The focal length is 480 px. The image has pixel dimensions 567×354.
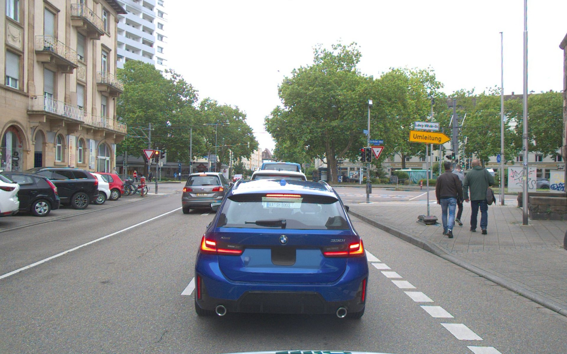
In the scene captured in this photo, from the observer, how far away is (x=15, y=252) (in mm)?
9624

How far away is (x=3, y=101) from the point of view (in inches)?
989

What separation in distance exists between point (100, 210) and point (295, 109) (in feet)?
186

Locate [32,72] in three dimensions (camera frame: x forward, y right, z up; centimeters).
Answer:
(2821, -1512, 574)

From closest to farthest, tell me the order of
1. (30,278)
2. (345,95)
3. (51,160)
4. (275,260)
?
(275,260)
(30,278)
(51,160)
(345,95)

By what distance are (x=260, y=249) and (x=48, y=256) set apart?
638 cm

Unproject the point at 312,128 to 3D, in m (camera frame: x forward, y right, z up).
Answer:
(69.10, 3.58, 6.35)

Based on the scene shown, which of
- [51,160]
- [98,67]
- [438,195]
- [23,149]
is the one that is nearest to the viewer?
[438,195]

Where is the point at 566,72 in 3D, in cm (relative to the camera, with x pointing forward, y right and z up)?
(1993, 1162, 405)

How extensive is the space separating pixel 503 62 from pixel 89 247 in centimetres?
2013

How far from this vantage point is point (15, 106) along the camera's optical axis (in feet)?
86.4

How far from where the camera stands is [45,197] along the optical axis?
17.0 meters

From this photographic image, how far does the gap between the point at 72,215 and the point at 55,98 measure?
16297 mm

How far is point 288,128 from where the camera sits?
70.8 m

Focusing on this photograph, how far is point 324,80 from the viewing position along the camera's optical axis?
2759 inches

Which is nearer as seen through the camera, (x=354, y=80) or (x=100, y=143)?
(x=100, y=143)

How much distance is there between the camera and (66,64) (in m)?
31.2

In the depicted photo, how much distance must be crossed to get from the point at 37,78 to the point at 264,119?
47.3m

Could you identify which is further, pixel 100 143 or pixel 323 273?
pixel 100 143

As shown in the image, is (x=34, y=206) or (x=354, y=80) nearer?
(x=34, y=206)

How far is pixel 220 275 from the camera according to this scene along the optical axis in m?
4.39

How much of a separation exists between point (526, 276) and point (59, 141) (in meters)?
32.1

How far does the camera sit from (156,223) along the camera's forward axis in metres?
15.1
